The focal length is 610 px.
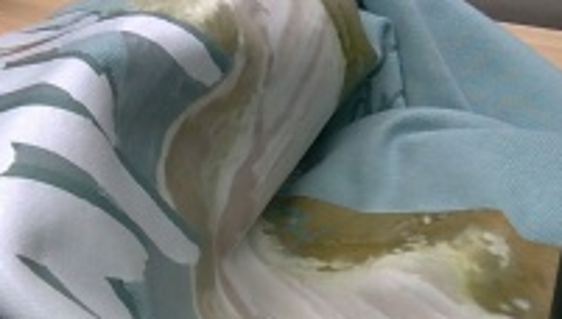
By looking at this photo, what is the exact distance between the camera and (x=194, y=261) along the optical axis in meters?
0.109

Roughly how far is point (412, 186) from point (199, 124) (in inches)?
2.14

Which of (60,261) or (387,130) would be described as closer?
(60,261)

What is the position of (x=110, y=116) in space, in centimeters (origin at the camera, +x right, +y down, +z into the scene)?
(-2.6, -0.7, 9.4)

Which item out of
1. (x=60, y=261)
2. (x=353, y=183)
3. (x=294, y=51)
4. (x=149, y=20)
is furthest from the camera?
(x=353, y=183)

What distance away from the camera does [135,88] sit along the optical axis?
0.100 meters

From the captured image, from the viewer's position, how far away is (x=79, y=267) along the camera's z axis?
0.255ft

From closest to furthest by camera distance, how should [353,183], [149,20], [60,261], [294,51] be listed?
[60,261]
[149,20]
[294,51]
[353,183]

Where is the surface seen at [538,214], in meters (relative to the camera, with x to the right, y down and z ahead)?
(0.051, 0.011, 0.125)

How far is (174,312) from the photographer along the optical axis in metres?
0.094

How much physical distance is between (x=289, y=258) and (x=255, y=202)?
15 millimetres

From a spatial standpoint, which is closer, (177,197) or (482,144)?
(177,197)

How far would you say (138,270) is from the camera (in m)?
0.088

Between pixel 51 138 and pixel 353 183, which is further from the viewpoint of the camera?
pixel 353 183

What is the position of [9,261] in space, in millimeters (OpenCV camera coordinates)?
(-33, 12, 70)

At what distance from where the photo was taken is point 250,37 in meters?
0.121

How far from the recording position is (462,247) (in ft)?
0.404

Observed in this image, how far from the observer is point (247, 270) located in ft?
0.437

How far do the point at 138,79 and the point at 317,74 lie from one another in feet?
0.158

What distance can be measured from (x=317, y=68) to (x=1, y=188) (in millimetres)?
78

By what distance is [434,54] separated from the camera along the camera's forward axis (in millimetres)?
164

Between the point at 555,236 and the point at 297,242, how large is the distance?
5.4 centimetres

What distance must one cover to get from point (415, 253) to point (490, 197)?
0.020 meters
